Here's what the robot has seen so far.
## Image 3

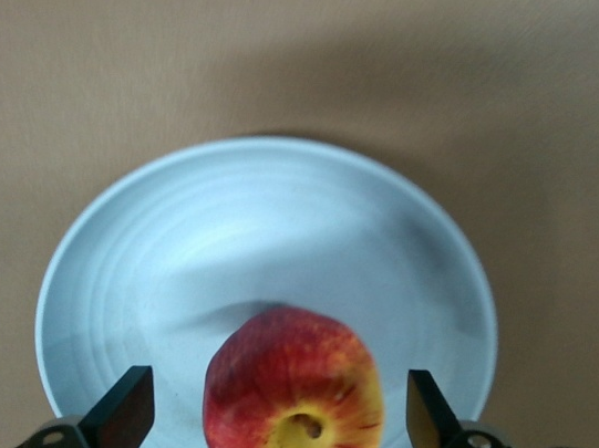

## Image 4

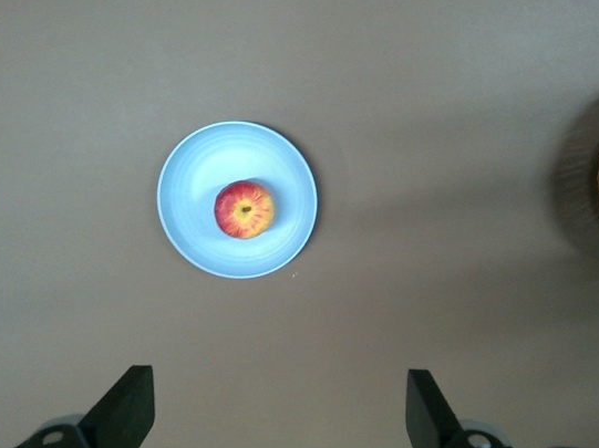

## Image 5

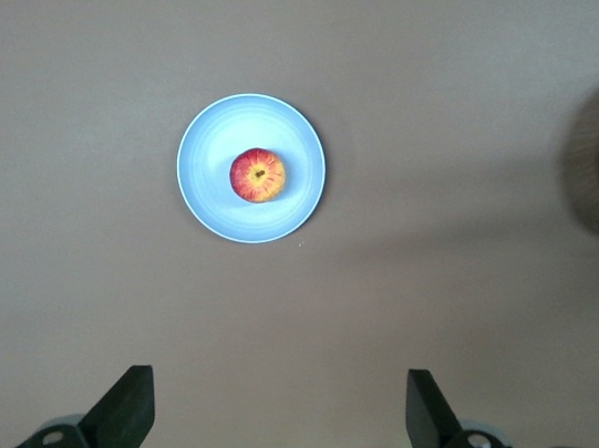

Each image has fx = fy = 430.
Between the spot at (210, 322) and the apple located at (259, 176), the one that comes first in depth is the apple located at (259, 176).
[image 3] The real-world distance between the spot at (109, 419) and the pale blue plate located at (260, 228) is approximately 9.7 centimetres.
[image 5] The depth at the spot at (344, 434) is 67.0 centimetres.
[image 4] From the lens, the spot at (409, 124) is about 53.0 centimetres away.
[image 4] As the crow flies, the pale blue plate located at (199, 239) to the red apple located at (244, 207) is 10.5 centimetres.
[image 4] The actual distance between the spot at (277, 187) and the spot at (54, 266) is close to 32.9 centimetres.
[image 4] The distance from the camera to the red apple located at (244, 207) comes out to 49.7 centimetres.
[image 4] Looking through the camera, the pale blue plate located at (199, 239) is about 56.7 centimetres away.
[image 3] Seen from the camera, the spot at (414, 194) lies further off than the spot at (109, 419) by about 5.2 centimetres.
